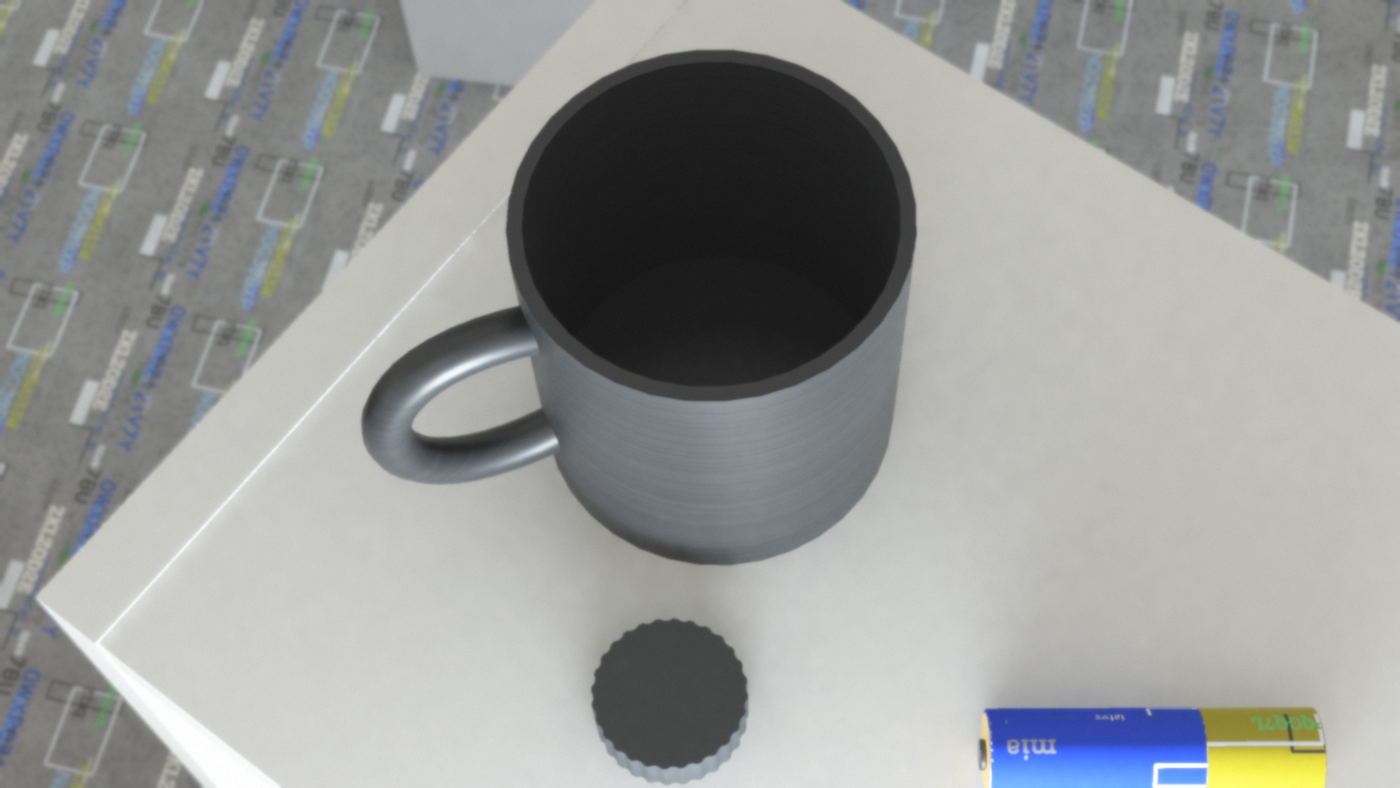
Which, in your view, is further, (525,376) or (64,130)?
(64,130)

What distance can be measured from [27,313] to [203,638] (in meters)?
1.758

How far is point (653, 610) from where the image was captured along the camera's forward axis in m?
0.433

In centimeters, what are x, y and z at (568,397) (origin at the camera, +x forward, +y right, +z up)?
(39.1, -2.5, -0.1)

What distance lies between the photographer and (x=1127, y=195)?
475 millimetres

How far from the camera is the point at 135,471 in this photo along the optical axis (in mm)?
2004

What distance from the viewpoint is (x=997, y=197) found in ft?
1.561

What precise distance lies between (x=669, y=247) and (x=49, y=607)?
0.508ft

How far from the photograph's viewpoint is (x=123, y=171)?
216.1 cm

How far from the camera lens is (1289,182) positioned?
2.114m

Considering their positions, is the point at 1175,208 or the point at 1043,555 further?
the point at 1175,208

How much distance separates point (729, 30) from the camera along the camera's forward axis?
1.638 ft

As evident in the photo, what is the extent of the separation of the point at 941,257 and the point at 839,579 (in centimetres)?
8.3

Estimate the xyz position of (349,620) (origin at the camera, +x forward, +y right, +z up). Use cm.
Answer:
(43.4, -7.4, -4.8)

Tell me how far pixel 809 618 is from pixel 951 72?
0.470ft

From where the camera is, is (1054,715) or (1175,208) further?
(1175,208)

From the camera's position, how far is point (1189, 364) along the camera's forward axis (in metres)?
0.455
